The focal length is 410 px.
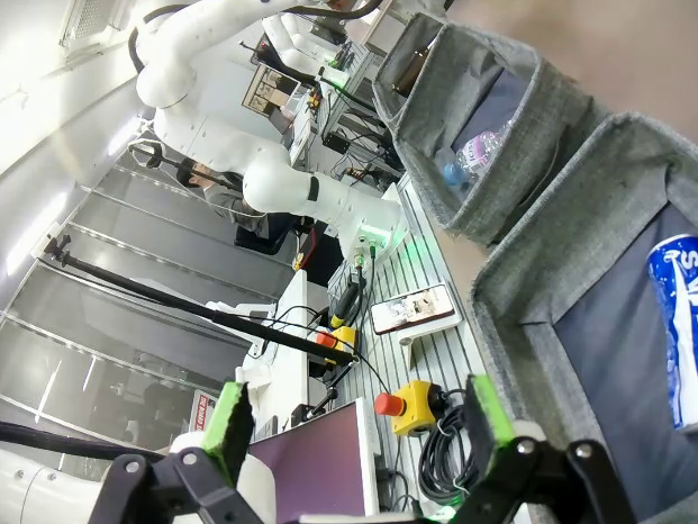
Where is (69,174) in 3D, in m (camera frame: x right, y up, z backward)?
(-2.499, 0.794, -2.964)

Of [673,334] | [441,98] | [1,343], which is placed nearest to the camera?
[673,334]

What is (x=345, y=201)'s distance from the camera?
96.5 cm

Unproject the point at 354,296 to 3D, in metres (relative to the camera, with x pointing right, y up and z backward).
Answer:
(0.015, -0.089, -1.051)

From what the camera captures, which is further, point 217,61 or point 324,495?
point 217,61

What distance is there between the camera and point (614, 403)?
25.5cm

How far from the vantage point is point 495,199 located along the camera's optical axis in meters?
0.395

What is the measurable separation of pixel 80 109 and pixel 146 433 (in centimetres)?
260.0

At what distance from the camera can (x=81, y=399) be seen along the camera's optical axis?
7.749 feet

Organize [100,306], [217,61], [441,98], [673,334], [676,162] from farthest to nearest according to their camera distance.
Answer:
1. [217,61]
2. [100,306]
3. [441,98]
4. [676,162]
5. [673,334]

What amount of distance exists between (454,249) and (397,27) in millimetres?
2071

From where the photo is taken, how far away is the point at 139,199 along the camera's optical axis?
3736 millimetres

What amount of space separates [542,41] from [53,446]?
819 mm

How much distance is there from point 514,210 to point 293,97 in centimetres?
262.5

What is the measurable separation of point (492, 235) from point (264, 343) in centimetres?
102.1

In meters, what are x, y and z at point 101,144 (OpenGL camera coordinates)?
(-2.443, 1.176, -3.381)

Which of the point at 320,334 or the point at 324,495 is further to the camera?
the point at 320,334

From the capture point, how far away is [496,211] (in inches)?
16.00

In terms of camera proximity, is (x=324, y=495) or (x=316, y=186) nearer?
(x=324, y=495)

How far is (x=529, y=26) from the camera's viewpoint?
527mm

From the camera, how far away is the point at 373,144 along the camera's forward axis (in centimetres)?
252.6

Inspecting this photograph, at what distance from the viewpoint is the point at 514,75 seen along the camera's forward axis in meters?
0.527

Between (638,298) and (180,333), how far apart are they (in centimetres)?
335.6
